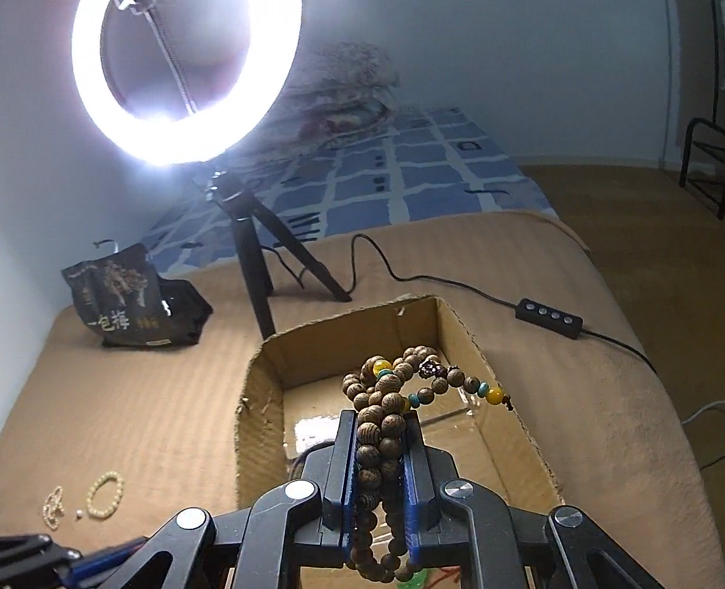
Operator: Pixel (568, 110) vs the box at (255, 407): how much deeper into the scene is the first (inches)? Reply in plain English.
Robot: How much farther pixel (568, 110) is than the box at (255, 407) from the camera: 39.7 inches.
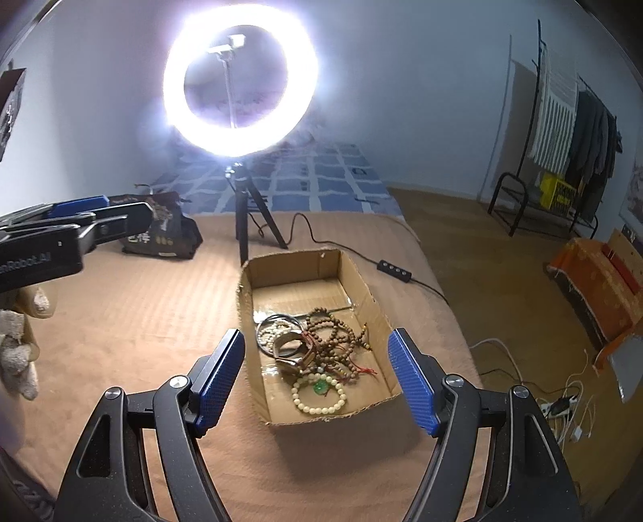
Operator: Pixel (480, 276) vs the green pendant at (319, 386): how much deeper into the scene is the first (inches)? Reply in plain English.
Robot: How much farther pixel (480, 276) is than the green pendant at (319, 386) from the camera: 28.1 inches.
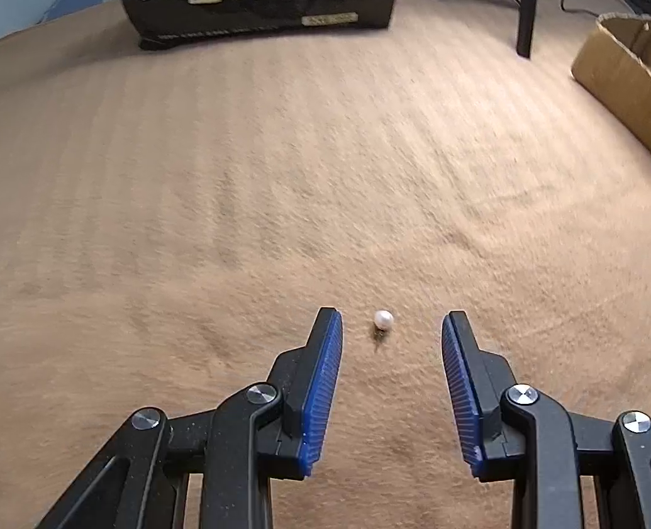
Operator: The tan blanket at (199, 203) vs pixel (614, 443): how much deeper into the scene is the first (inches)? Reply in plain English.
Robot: How much farther the tan blanket at (199, 203) is than pixel (614, 443) from the camera: 5.8 inches.
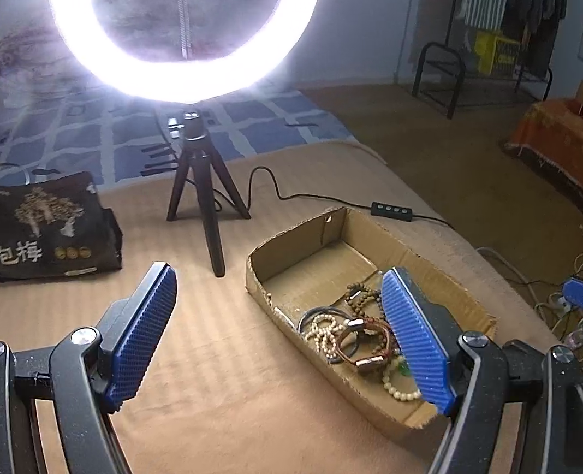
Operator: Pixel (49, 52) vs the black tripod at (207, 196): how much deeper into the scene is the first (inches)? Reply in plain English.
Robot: How much farther pixel (49, 52) is than the black tripod at (207, 196) from the camera: 12.5 inches.
